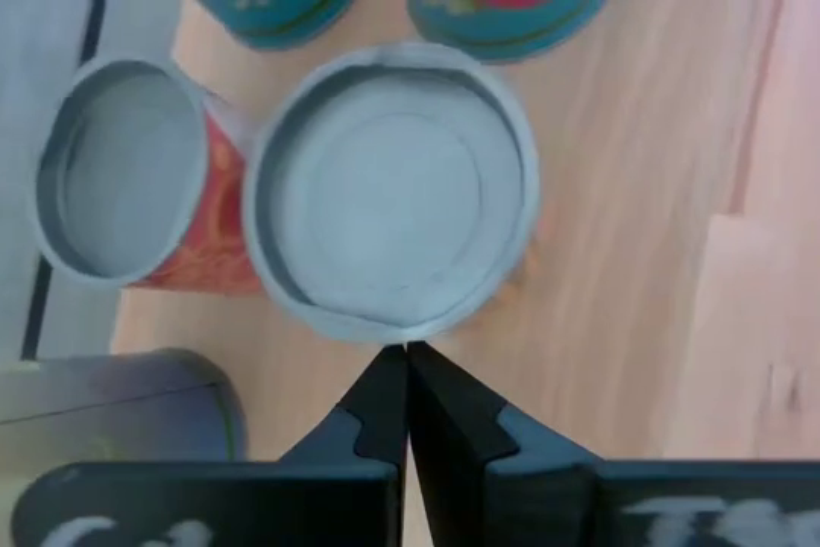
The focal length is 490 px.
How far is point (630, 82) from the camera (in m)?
0.14
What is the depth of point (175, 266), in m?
0.13
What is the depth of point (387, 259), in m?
0.10
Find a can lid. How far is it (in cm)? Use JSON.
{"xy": [391, 187], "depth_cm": 10.4}
